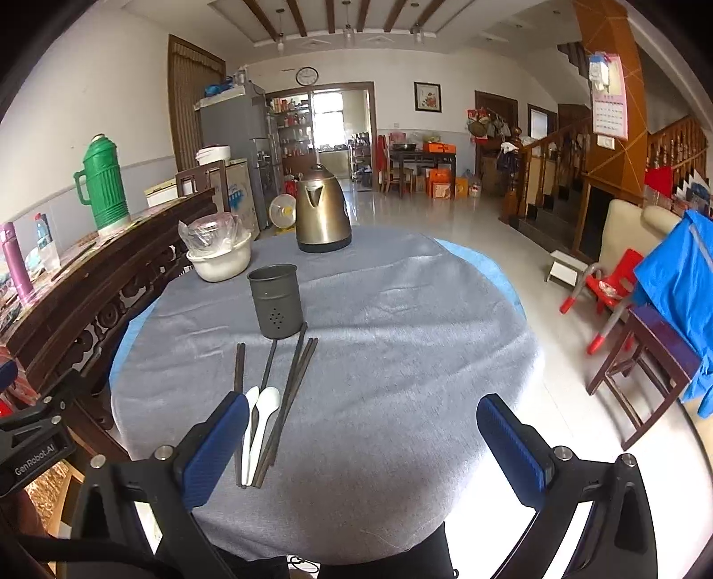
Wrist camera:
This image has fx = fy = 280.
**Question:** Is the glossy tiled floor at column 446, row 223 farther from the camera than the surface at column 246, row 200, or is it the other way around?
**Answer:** the glossy tiled floor at column 446, row 223

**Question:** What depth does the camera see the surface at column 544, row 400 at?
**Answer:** ~0.94 meters

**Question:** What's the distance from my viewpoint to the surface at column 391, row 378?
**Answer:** ~0.36 meters

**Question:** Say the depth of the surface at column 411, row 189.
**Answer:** ~4.07 meters

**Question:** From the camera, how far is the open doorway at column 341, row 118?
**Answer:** ~3.76 meters

